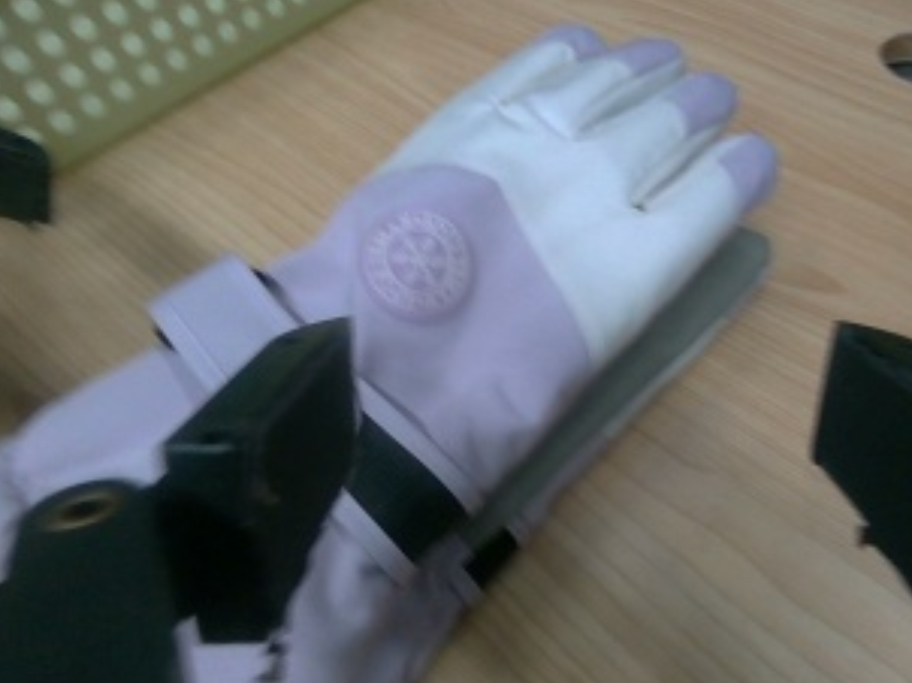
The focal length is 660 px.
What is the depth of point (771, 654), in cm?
17.6
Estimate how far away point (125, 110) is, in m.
0.309
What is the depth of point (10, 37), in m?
0.261
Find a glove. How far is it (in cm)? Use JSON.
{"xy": [548, 210], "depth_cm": 18.1}
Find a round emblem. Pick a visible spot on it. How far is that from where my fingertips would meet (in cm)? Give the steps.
Where the fingertips would meet: at (572, 382), depth ≈ 11.2 cm
Round emblem: at (418, 264), depth ≈ 16.7 cm
Forward = object depth - fingertip depth = 16.7 - 11.2 = 5.5 cm
Right of the fingertips ≈ -3.5 cm
Down from the fingertips ≈ -2.6 cm
Straight-line distance = √(forward² + right² + down²) = √(5.5² + (-3.5)² + (-2.6)²) = 7.0 cm
